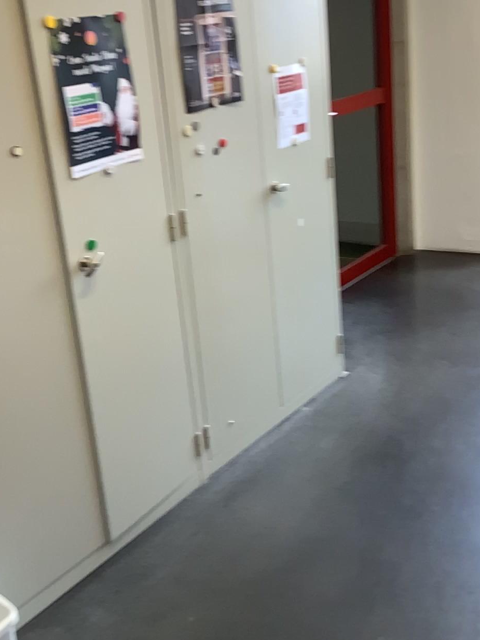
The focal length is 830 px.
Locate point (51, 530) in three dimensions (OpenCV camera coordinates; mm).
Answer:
(-551, 613, 2444)

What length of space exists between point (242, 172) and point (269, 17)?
588 mm

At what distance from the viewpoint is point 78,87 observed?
2270mm

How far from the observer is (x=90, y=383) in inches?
97.6

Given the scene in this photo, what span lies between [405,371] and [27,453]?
192 centimetres

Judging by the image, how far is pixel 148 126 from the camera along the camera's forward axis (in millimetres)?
2558

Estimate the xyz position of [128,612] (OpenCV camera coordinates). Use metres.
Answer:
(-0.31, 0.82, 2.38)

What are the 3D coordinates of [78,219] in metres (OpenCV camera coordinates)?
(-0.46, -0.29, 2.35)

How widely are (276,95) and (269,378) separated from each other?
113 centimetres

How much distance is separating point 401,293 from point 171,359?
2149mm

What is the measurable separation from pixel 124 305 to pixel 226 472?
2.70 feet

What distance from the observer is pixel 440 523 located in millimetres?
2645

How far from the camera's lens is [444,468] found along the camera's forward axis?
2.94 m

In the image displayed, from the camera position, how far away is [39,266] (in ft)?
7.41

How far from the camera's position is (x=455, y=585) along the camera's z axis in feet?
7.78

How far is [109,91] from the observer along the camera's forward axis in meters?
2.38

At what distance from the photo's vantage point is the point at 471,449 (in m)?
3.04

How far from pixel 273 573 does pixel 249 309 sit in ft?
3.48
